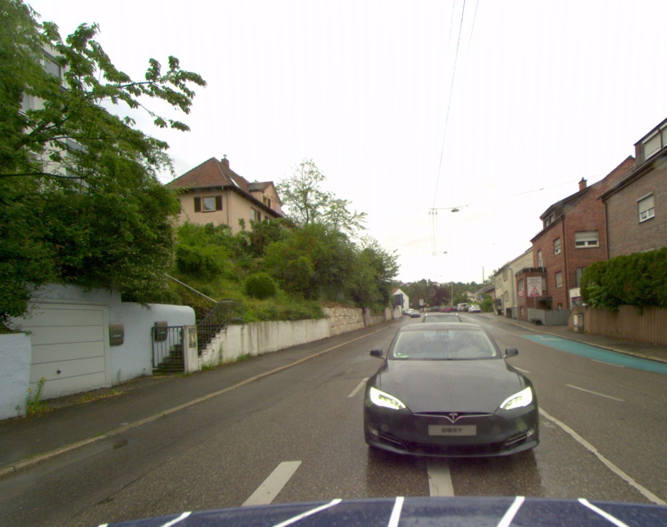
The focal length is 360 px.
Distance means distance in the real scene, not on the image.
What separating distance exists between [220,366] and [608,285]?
55.1ft

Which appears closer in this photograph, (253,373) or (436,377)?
(436,377)

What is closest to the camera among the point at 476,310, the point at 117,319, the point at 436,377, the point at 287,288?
the point at 436,377

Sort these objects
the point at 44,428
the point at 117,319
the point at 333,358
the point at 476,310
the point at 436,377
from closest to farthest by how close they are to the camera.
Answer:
the point at 436,377
the point at 44,428
the point at 117,319
the point at 333,358
the point at 476,310

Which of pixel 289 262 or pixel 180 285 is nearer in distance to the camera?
pixel 180 285

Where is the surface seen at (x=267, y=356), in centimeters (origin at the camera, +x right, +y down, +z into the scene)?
(-272, 407, 1576)

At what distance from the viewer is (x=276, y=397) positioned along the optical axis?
814cm

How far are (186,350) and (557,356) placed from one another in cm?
1259

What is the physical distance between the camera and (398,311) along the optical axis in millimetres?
68022

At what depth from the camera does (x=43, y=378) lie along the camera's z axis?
28.7ft

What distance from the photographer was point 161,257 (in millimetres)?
10793

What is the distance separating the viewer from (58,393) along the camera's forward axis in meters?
8.94

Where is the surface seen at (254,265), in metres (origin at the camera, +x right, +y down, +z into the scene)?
(-4.75, 0.25, 24.55)

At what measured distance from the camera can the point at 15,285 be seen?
7.14 m

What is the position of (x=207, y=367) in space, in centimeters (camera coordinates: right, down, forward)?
(-395, 341, 1213)

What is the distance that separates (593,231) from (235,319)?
26611mm

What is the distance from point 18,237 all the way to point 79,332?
3.25m

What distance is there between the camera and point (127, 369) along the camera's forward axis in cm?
1088

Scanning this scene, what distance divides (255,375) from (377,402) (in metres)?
8.32

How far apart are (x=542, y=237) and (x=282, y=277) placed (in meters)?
25.4

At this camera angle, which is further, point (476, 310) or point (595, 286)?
point (476, 310)

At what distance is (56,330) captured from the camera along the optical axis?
9200 millimetres

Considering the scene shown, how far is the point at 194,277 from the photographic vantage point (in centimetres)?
1696
